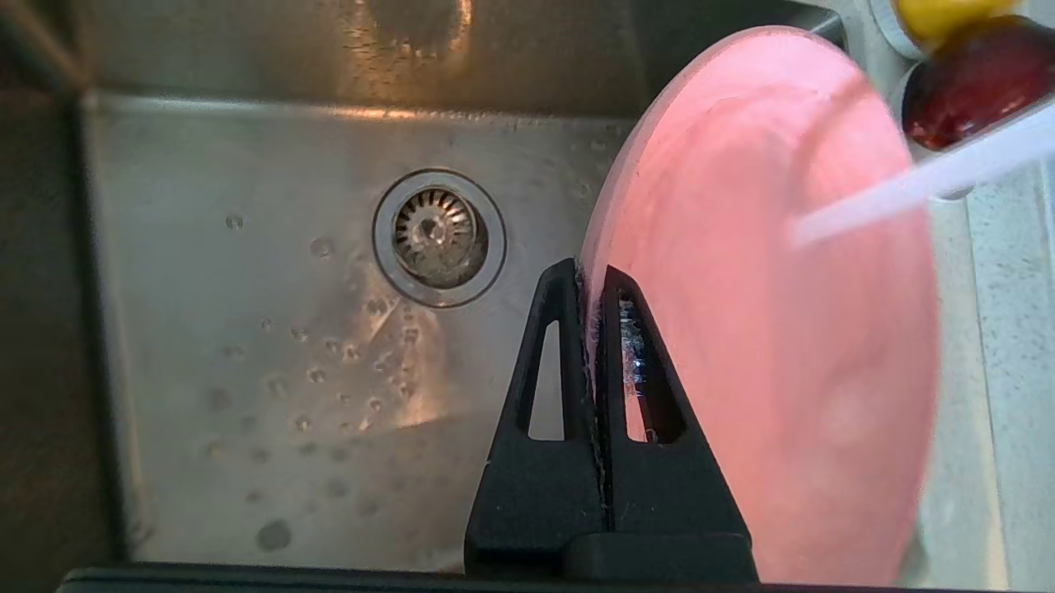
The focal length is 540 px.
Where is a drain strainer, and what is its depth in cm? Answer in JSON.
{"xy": [438, 223], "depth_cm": 43.8}
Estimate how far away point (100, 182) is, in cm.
32.8
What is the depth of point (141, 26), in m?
0.28
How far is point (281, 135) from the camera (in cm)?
38.1
